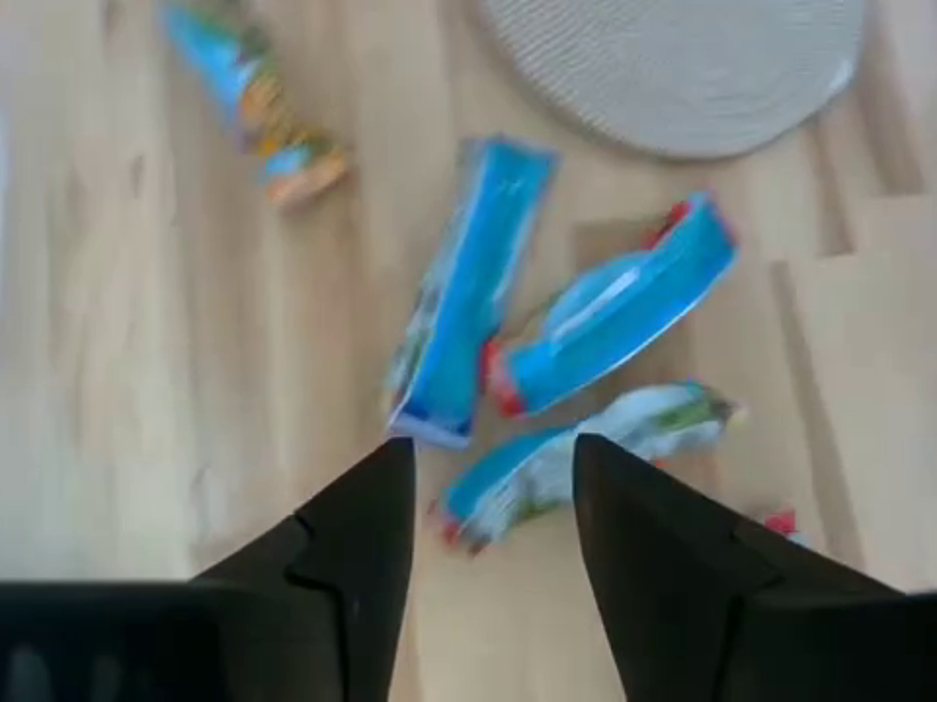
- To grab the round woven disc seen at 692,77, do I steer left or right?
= right
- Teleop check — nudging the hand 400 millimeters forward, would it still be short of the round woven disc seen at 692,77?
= No.
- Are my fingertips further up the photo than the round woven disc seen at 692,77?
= No.
